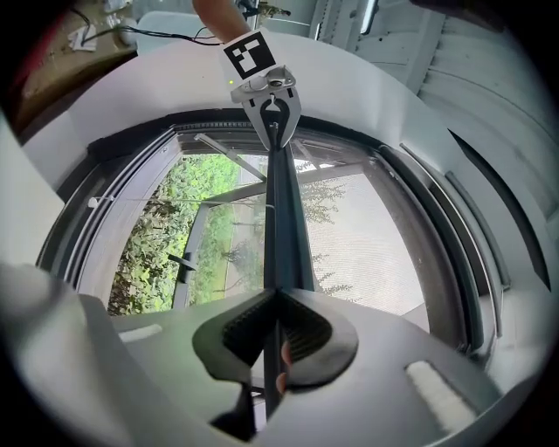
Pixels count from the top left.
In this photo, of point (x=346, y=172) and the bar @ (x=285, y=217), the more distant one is point (x=346, y=172).
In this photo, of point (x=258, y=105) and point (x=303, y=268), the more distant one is point (x=258, y=105).
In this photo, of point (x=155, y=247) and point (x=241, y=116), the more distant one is point (x=155, y=247).
